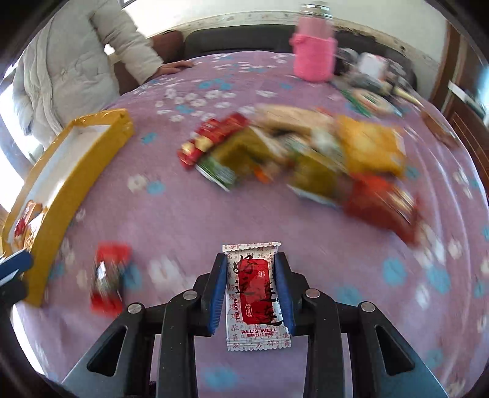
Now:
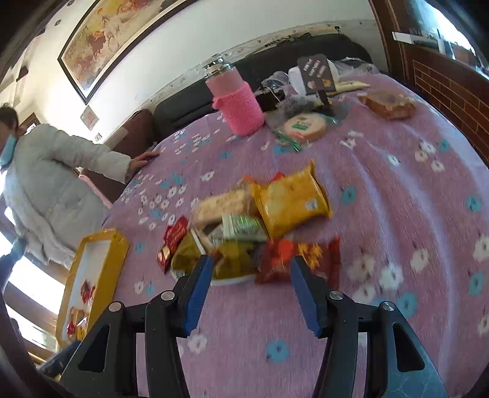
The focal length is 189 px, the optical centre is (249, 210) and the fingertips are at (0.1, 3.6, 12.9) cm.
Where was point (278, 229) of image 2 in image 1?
[361, 167]
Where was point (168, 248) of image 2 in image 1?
[209, 139]
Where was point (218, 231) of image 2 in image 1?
[293, 140]
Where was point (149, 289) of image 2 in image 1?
[155, 186]
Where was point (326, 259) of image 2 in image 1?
[411, 212]
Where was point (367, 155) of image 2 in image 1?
[425, 153]
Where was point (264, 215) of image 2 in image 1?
[352, 147]
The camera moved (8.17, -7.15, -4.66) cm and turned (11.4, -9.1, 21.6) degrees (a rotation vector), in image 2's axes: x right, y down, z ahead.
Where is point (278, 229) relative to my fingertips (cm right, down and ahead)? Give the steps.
Match in image 1: (361, 167)
Lens distortion: too large to triangulate
Estimated depth ≈ 18.9 cm
Right of the camera = (x − centre x) × depth / focal length = (278 − 249) × 18.9 / 189 = 2.9 cm
Down from the camera = (y − centre y) × depth / focal length = (229 − 210) × 18.9 / 189 = 1.9 cm
Offset = (right, down, depth) − fingertips = (2.9, 1.9, 18.9) − (0.1, 3.6, 12.9) = (2.8, -1.7, 6.0) cm
Between the fingers? no
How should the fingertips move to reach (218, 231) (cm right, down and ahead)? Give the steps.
Match in image 1: (293, 140)
Lens distortion: small
Corrected for the turn = (293, 140) rotated by (-11.4, 9.1, -21.6) degrees = (300, 161)
Parallax in x = 300 − 218 = 82 px
Pixels from centre = 300 − 249 = 51 px
Depth = (focal length × move right − pixels from centre × move ahead) / parallax = (189 × 8.17 − 51 × (-4.66)) / 82 = (1544.13 − (-237.66)) / 82 = 1781.79 / 82 = 21.7 cm
Right of the camera = (x − centre x) × depth / focal length = (218 − 249) × 21.7 / 189 = -3.6 cm
Down from the camera = (y − centre y) × depth / focal length = (231 − 210) × 21.7 / 189 = 2.4 cm
Offset = (right, down, depth) − fingertips = (-3.6, 2.4, 21.7) − (0.1, 3.6, 12.9) = (-3.7, -1.2, 8.8) cm
Between the fingers? no
